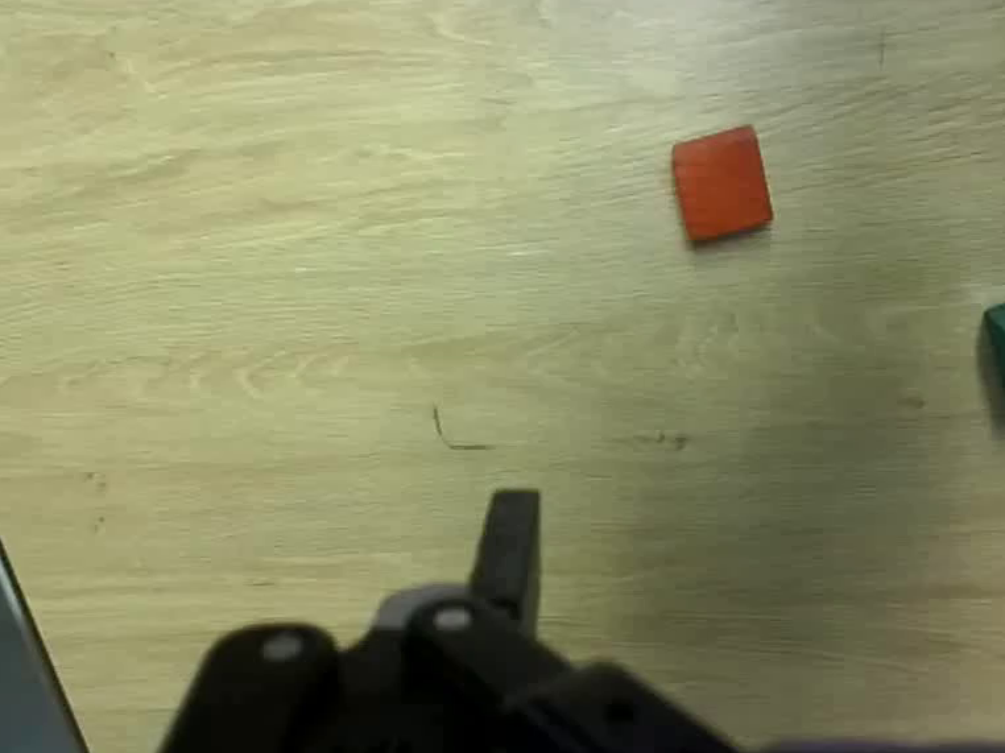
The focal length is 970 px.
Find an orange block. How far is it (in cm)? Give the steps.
Pixel: (716, 168)
Edge pixels: (709, 136), (733, 232)
Apparent span = sqrt((733 - 709)^2 + (232 - 136)^2) = 99 px
Real span ≈ 4.3 cm
Distance = focal length * real span / apparent span = 970 * 4.3 / 99 = 42.1 cm
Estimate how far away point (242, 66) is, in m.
0.452
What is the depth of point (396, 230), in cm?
48.0
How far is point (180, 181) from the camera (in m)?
0.477
